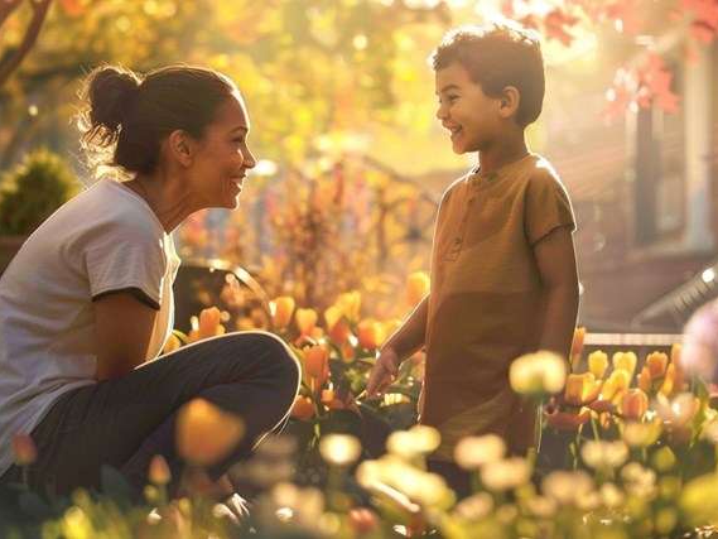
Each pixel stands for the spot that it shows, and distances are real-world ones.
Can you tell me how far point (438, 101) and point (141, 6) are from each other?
41.0 feet

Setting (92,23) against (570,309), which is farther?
(92,23)

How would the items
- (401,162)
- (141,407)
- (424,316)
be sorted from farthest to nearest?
(401,162) > (424,316) > (141,407)

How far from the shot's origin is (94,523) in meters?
2.28

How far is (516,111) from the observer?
3.62 meters

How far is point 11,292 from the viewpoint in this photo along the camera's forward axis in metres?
3.39

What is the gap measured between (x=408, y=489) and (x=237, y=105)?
6.22 feet

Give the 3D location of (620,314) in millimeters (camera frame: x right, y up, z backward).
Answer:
(2948, -513, -17505)

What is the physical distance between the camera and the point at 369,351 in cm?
435

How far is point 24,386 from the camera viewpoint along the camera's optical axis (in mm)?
3314

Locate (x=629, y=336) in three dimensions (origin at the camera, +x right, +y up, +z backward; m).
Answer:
(1.14, -0.28, -6.54)

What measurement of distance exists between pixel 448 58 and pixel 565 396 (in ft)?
3.12

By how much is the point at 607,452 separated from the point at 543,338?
136 cm

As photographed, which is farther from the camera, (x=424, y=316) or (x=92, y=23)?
(x=92, y=23)

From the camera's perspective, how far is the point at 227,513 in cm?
295

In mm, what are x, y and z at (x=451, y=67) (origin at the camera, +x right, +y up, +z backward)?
(216, 474, -3630)

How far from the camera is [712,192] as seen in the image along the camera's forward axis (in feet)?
56.7

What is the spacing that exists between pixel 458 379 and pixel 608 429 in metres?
0.78

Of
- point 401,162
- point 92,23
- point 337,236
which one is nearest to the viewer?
point 337,236

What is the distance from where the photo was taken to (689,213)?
17.7 m

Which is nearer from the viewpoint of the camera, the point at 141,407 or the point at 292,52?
the point at 141,407

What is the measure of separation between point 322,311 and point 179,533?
714cm

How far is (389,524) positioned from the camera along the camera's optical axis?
2.37 m
